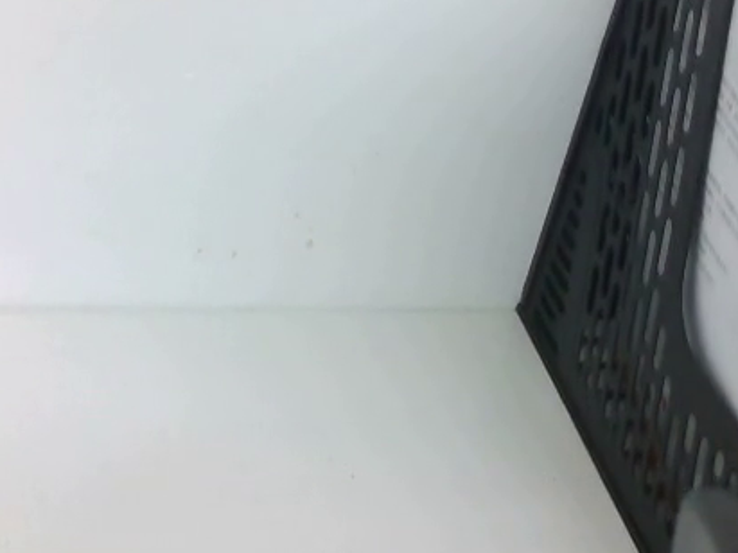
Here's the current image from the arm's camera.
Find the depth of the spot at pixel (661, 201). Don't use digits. five hundred eleven millimetres
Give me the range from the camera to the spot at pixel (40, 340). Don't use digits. five hundred eighty-seven millimetres
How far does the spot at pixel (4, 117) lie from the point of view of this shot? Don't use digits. five hundred twenty-eight millimetres
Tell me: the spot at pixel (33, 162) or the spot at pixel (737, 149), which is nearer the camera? the spot at pixel (737, 149)
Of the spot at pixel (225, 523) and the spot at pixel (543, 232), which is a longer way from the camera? the spot at pixel (543, 232)
